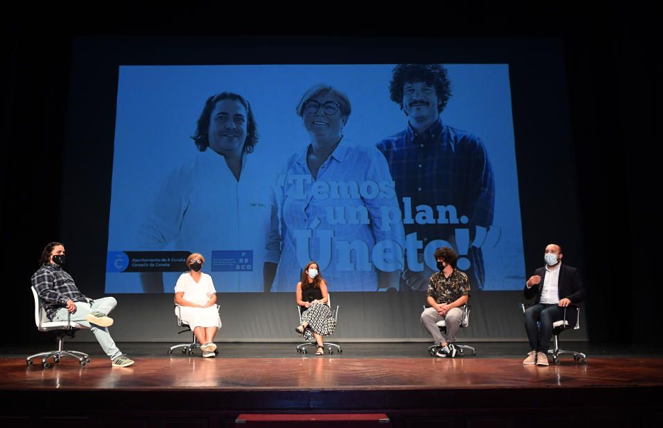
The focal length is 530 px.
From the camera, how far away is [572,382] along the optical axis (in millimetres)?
3018

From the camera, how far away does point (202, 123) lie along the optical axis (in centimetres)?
673

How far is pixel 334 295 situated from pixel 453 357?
2001 mm

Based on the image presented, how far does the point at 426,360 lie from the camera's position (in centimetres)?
454

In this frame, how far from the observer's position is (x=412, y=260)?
6.45 m

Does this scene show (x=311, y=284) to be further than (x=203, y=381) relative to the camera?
Yes

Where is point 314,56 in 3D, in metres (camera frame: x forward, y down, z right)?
(6.93, -2.04, -0.22)

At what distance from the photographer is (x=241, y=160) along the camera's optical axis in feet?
21.9

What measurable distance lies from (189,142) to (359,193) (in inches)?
87.5

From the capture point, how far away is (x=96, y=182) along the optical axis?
6.72m

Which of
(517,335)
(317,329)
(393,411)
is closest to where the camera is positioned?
(393,411)

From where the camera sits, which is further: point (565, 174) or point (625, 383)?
point (565, 174)

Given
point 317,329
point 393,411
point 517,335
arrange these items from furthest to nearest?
point 517,335
point 317,329
point 393,411

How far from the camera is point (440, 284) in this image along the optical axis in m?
5.11

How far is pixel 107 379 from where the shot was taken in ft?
10.6

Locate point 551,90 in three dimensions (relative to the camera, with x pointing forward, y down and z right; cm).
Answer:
(688, -158, 283)

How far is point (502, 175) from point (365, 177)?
5.58 feet

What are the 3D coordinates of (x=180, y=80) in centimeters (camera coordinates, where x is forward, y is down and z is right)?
(683, -171, -195)

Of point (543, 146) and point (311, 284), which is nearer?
point (311, 284)

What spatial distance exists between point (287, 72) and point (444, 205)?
2.62m

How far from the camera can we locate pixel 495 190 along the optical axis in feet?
21.7

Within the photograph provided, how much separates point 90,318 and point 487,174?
15.7 feet

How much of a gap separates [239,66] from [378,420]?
602cm
